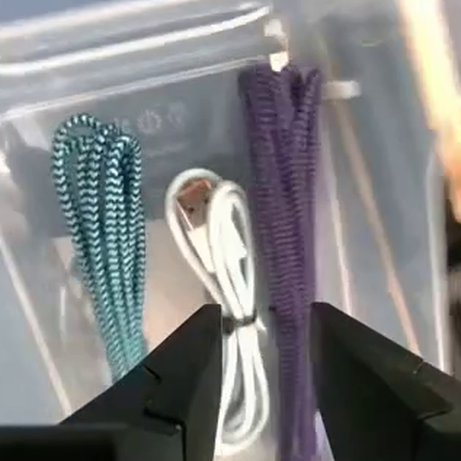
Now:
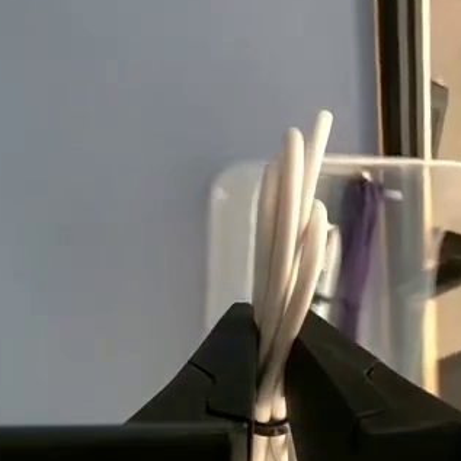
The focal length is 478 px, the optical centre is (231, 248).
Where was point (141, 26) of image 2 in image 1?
out of view
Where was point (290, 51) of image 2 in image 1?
out of view
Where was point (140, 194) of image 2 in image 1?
out of view
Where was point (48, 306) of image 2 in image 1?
out of view
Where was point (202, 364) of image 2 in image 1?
on the gripper
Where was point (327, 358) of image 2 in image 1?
on the gripper
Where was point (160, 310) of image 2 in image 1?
out of view
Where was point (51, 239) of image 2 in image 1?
out of view
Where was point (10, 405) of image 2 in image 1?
out of view
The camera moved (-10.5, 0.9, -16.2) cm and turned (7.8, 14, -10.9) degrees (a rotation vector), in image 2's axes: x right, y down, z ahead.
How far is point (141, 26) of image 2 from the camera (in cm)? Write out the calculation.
In image 1: out of view, so can't triangulate
Estimated depth: about 26.9 cm
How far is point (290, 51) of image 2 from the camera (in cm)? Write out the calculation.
In image 1: out of view, so can't triangulate
Estimated depth: about 30.7 cm
